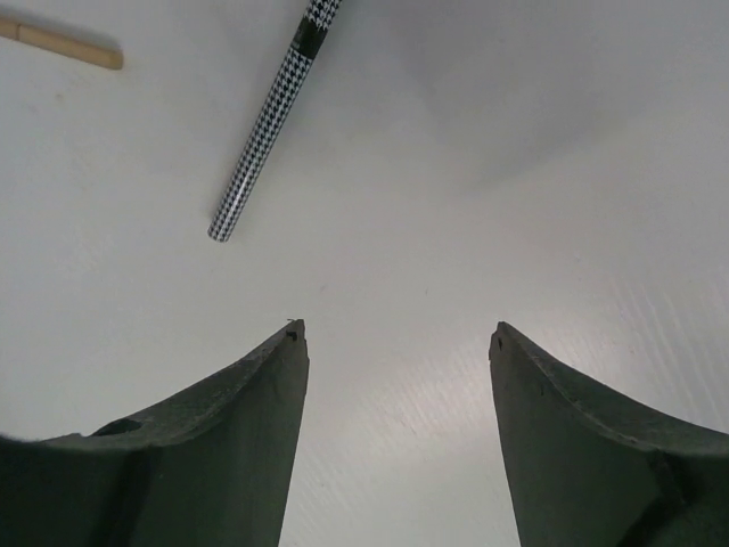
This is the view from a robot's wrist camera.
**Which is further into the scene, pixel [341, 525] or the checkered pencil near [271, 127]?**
I think pixel [341, 525].

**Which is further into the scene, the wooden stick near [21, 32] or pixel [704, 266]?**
I think the wooden stick near [21, 32].

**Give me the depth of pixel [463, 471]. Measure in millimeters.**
I'd say 236 millimeters.

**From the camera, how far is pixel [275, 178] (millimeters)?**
About 204 millimeters from the camera.

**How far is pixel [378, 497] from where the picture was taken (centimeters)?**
It's roughly 25.5 centimeters from the lens.

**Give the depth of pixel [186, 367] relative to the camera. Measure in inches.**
I'd estimate 9.9 inches.

